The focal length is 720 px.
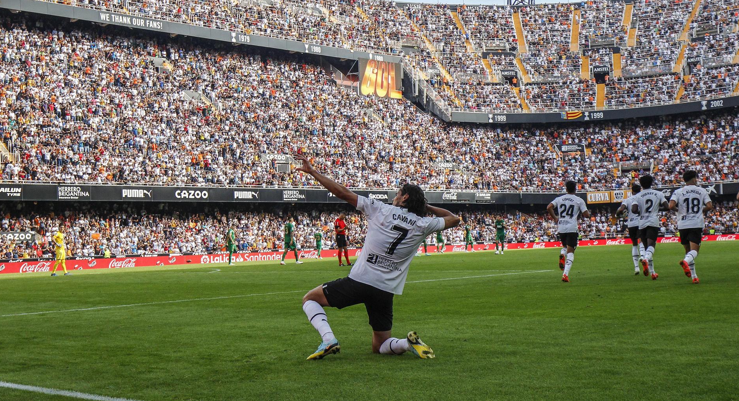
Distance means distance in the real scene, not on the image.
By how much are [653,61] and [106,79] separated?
4849cm

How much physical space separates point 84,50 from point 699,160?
4875cm

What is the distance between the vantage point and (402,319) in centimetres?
1111

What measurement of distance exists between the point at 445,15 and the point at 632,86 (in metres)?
20.3

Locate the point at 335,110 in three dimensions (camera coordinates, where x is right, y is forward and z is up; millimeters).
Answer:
(-2774, 58330, 7319)

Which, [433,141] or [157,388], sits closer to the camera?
[157,388]

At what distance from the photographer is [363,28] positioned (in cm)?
6623

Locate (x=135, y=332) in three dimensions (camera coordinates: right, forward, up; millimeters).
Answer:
(-3341, 10214, -1889)

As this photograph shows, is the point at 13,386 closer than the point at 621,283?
Yes

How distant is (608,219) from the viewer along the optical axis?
6406 cm

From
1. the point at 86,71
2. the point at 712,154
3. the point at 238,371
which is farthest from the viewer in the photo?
the point at 712,154

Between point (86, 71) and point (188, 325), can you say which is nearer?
point (188, 325)

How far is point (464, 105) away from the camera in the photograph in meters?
65.9

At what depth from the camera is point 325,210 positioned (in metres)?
54.2

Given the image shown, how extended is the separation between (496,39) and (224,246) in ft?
133

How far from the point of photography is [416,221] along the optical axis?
25.6 ft

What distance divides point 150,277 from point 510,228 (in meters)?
42.1

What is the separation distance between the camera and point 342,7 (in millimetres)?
66806

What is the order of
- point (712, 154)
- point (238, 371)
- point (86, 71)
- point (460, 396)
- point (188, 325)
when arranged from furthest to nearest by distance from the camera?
point (712, 154)
point (86, 71)
point (188, 325)
point (238, 371)
point (460, 396)

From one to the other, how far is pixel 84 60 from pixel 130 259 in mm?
16122

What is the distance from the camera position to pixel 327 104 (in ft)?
191

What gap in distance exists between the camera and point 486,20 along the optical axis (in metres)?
75.1

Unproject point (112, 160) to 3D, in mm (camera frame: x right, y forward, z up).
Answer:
(-15480, 43200, 2422)
